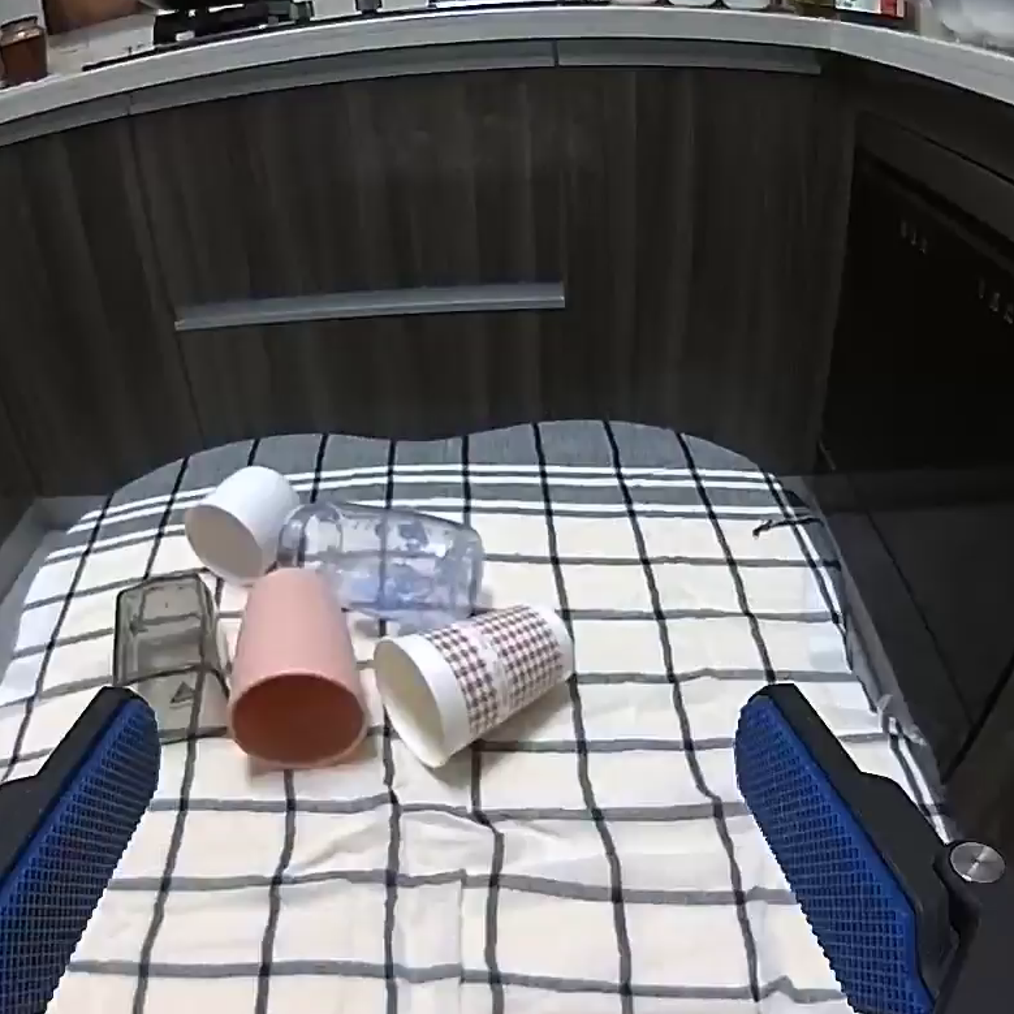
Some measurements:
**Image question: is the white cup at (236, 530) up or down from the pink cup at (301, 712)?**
up

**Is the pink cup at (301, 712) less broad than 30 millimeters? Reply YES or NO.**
NO.

